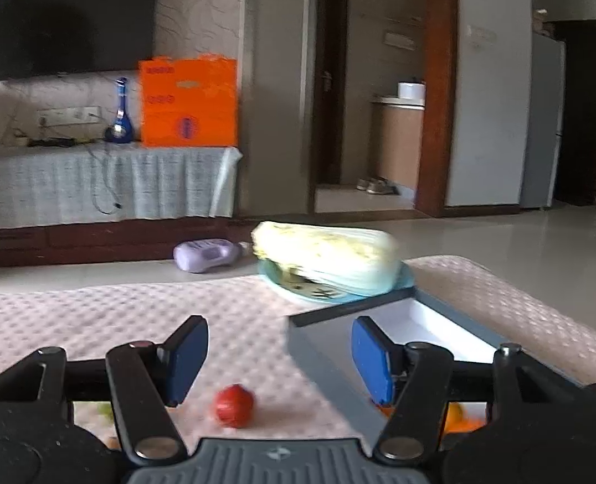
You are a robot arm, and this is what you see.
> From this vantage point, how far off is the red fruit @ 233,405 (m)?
Approximately 0.30 m.
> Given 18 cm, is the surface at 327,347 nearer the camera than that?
No.
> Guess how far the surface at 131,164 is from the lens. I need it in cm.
Roughly 162 cm.
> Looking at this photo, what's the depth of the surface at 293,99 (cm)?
Approximately 217 cm.
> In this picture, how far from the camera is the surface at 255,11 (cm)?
Depth: 195 cm.
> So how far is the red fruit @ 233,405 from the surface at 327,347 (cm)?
Roughly 14 cm in a straight line.
